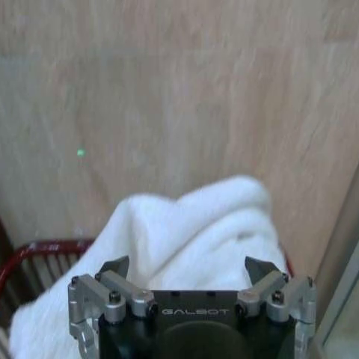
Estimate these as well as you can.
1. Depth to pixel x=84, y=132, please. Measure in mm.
287
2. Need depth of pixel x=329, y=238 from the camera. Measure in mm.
384
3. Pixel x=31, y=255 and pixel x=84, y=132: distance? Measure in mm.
184
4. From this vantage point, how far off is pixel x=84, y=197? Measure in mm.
331
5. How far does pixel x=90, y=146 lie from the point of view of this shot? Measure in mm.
296
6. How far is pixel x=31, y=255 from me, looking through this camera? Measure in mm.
358
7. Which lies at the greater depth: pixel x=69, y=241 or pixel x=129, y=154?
pixel x=69, y=241
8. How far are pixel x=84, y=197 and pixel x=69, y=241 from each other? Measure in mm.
72
